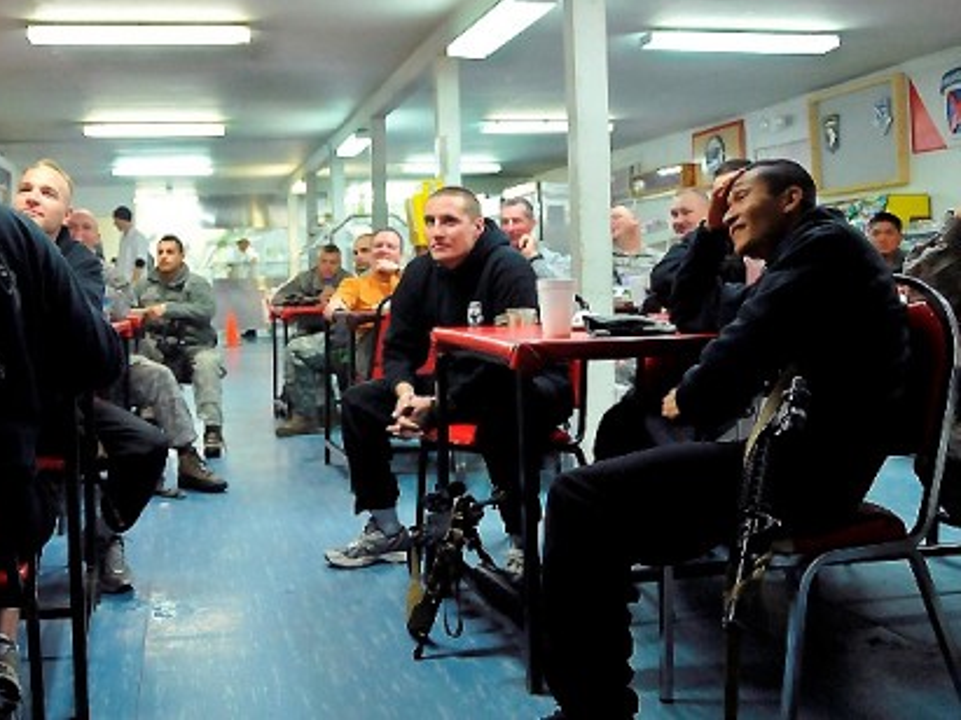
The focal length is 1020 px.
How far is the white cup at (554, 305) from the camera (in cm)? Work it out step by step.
Edge pixels: (555, 279), (557, 338)
Real span ≈ 12.7 cm
Span in the image = √((557 − 555)² + (338 − 279)²) = 59 px
Distance from the camera = focal length × real span ÷ span in the image = 1020 × 12.7 ÷ 59 = 219.6 cm
